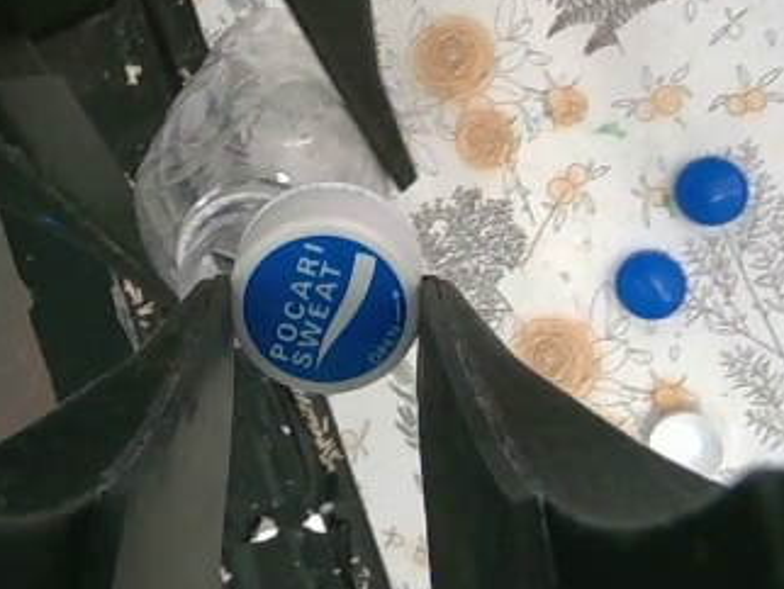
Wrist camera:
(1) So in this shot, is the bottle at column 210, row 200 right or left of the blue cap at column 714, row 186? Answer in JSON.
Solution: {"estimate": "left"}
(2) Would the robot find the blue cap at column 714, row 186 narrow enough for its fingers, which open to 50 mm? Answer in JSON.
Solution: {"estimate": true}
(3) Relative to where the bottle is, is the blue cap at column 714, row 186 closer to the lens or farther from it? Answer in JSON.
Solution: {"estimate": "farther"}
